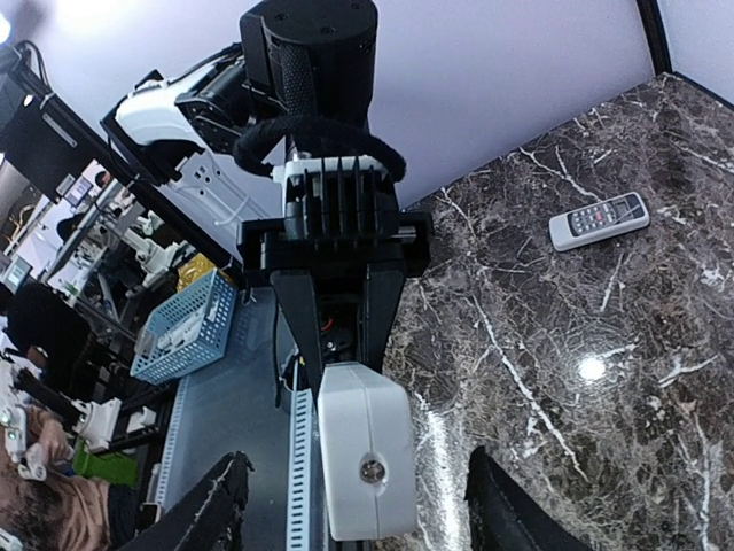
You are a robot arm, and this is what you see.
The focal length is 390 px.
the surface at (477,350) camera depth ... 45.4 cm.
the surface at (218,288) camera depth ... 83.9 cm.
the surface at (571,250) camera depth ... 45.0 cm.
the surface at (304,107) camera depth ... 19.0 cm.
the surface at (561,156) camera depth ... 55.4 cm.
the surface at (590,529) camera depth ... 25.8 cm.
